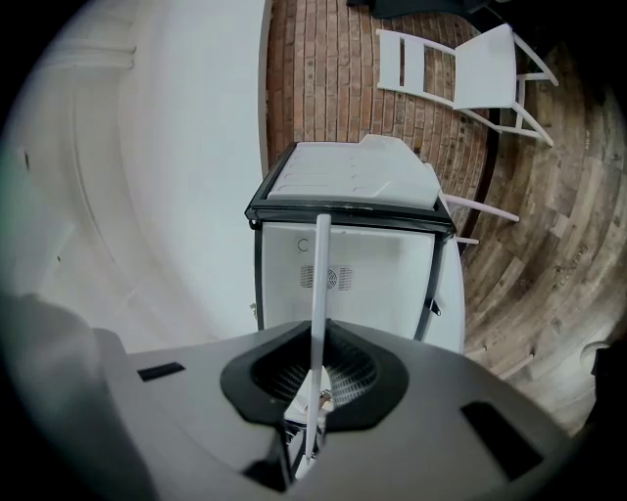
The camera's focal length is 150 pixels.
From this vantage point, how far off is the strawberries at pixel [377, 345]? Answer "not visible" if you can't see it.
not visible
